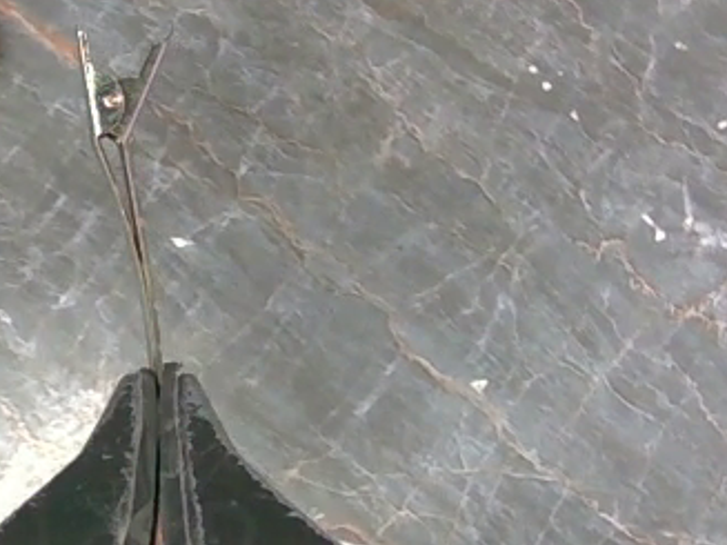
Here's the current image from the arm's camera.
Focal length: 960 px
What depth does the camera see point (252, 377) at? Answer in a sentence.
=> Point (252, 377) sits 30.8 cm from the camera.
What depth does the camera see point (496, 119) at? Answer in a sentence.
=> The range from the camera to point (496, 119) is 33.4 cm.
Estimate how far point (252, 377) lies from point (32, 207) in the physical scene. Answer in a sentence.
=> Measured point to point, point (32, 207) and point (252, 377) are 9.8 cm apart.
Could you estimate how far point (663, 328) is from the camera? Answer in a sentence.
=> The depth of point (663, 328) is 31.6 cm.
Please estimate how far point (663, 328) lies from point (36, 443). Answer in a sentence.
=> The distance of point (663, 328) from point (36, 443) is about 19.9 cm.
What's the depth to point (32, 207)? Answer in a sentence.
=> Looking through the camera, point (32, 207) is about 32.0 cm away.
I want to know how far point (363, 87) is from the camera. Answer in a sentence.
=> Point (363, 87) appears at a camera distance of 33.6 cm.
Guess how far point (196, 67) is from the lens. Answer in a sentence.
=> Seen from the camera, point (196, 67) lies at a depth of 33.7 cm.
